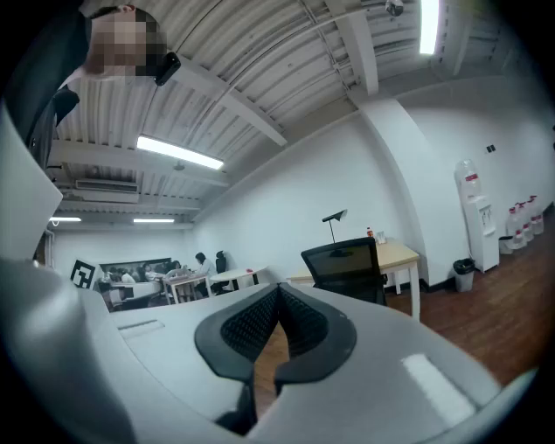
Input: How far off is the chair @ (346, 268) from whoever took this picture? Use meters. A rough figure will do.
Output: approx. 0.80 m
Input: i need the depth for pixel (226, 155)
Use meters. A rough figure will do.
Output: approx. 2.46 m
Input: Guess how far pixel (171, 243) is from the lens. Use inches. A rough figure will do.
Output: approx. 170 in
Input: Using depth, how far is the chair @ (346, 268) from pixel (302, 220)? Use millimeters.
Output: approx. 1373 mm
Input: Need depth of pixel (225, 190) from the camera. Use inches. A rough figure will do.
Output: approx. 125 in
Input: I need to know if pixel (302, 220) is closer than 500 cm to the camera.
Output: yes
